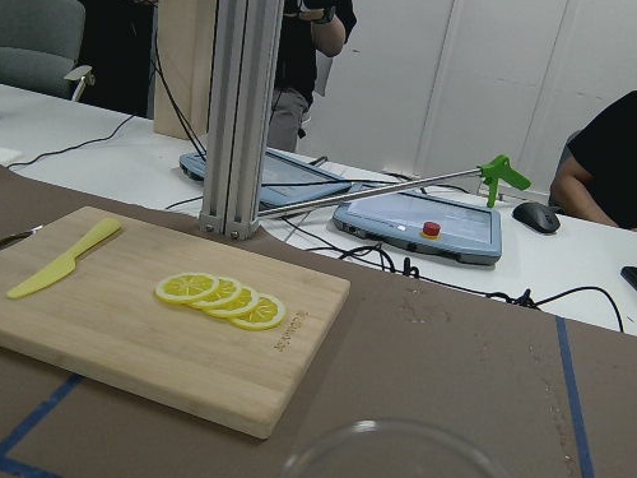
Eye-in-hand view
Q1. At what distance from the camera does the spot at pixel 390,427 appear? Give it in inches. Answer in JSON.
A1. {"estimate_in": 18.4}

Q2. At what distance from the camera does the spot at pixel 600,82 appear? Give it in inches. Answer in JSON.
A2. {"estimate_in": 90.4}

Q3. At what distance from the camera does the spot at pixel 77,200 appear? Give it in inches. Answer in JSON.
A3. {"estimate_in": 29.7}

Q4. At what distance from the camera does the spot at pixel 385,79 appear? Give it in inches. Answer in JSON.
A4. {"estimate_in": 98.6}

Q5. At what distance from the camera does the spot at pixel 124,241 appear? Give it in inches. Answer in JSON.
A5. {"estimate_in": 25.2}

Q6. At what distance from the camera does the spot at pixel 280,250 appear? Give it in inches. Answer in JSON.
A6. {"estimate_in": 27.4}

